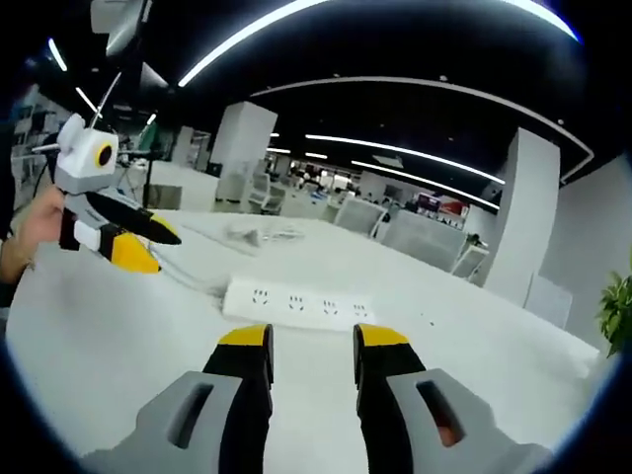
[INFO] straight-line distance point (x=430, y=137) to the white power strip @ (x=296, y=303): 4166 mm.
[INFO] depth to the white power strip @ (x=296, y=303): 247 mm.
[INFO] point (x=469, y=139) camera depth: 2556 mm.
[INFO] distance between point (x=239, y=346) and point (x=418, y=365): 79 mm.
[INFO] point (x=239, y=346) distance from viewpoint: 80 mm.
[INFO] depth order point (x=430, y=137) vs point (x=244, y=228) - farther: Point (x=430, y=137).
